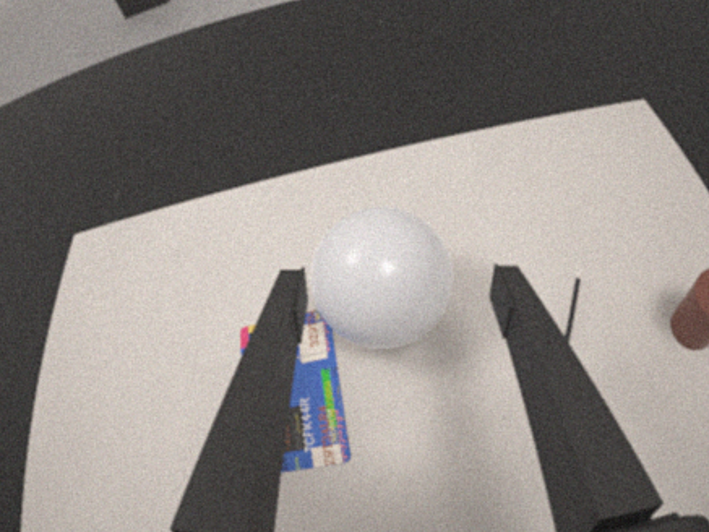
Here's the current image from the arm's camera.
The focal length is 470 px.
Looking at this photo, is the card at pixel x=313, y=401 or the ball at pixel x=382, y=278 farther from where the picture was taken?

the card

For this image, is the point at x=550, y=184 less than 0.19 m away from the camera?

no

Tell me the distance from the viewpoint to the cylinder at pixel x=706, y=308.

around 16.7 cm

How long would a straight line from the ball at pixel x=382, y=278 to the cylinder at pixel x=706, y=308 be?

around 14.6 cm

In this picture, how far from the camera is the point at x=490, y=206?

around 26.8 cm

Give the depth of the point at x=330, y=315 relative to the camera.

around 20.4 cm

